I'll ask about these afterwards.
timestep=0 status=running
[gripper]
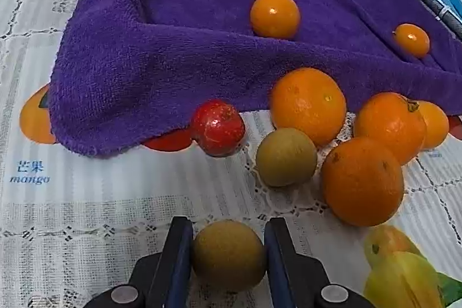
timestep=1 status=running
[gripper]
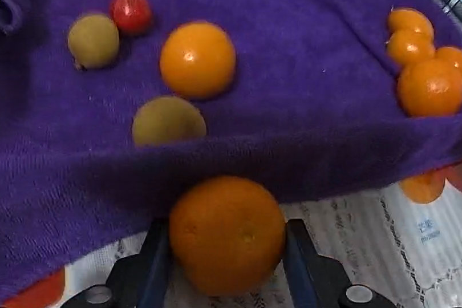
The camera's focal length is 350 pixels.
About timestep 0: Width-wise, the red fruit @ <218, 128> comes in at 2.4 centimetres.
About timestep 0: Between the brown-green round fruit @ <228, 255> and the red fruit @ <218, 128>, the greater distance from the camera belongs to the red fruit.
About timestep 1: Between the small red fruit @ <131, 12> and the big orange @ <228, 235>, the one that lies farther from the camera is the small red fruit.
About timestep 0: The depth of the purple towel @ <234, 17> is 23.4 centimetres.
